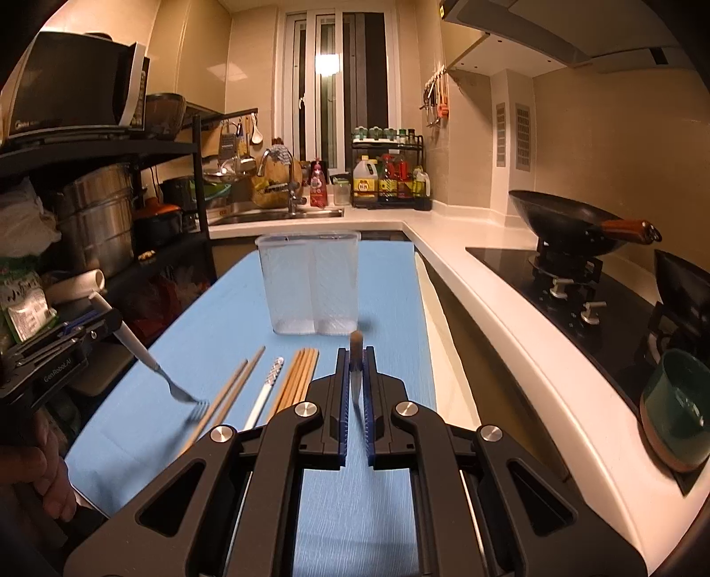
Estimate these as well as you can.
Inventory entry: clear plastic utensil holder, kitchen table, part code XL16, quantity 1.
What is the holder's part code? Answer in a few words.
XL16
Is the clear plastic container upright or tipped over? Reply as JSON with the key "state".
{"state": "upright"}
Which is farther away in this picture, the spot at [264, 393] or the white counter at [488, 302]?
For the spot at [264, 393] versus the white counter at [488, 302], the deeper object is the white counter.
I'm trying to tell which is farther from the camera, the black wok at [573, 222] or point [516, 113].
Of the black wok at [573, 222] and point [516, 113], the camera is farther from point [516, 113].
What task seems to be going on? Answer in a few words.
Sorting chopsticks and utensils
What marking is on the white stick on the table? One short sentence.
It has a dark speckled pattern at one end.
